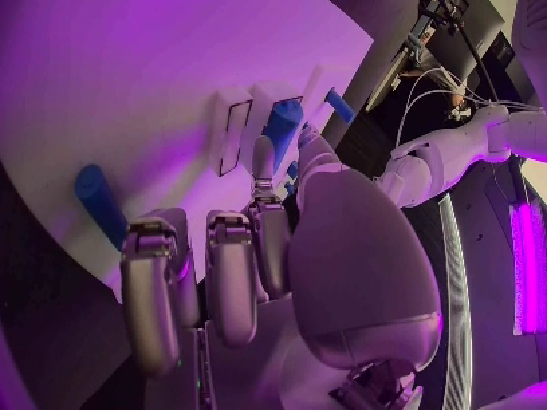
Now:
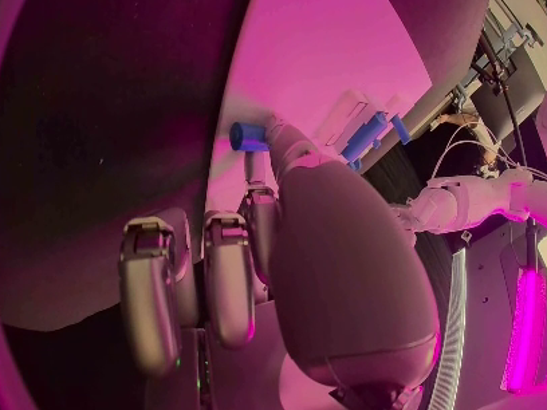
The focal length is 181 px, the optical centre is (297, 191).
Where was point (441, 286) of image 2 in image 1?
[434, 237]
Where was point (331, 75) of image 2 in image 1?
[163, 98]
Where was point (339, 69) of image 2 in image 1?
[172, 82]
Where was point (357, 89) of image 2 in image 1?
[233, 87]
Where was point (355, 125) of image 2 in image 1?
[254, 133]
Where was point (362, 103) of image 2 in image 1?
[243, 105]
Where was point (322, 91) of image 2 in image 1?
[165, 124]
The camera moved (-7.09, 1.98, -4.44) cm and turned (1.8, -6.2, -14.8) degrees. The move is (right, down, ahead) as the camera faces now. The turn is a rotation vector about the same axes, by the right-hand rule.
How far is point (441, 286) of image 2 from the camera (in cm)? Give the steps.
In image 1: (434, 237)
Lens distortion: too large to triangulate
Estimated depth ≈ 169.1 cm
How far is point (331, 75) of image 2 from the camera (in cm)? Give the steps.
In image 1: (163, 98)
Lens distortion: too large to triangulate
Estimated depth ≈ 12.1 cm
